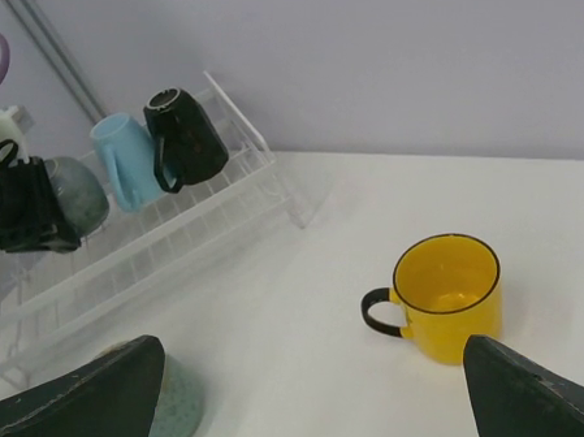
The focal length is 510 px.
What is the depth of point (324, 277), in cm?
58.1
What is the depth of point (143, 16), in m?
0.699
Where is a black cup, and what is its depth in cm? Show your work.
Pixel: (190, 148)
Opposite edges: (162, 91), (199, 183)
Size in the image = √((199 − 162)² + (183 − 91)²) = 99 px
Physical size ≈ 12.5 cm
Depth = focal length × physical size / size in the image = 510 × 12.5 / 99 = 64.4 cm
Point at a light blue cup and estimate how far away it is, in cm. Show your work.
Pixel: (124, 145)
Opposite edges: (111, 115), (148, 204)
Size in the image = √((148 − 111)² + (204 − 115)²) = 96 px
Physical size ≈ 12.5 cm
Depth = focal length × physical size / size in the image = 510 × 12.5 / 96 = 66.4 cm
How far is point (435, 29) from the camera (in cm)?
54.8
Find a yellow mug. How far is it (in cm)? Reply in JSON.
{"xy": [448, 288], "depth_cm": 49.0}
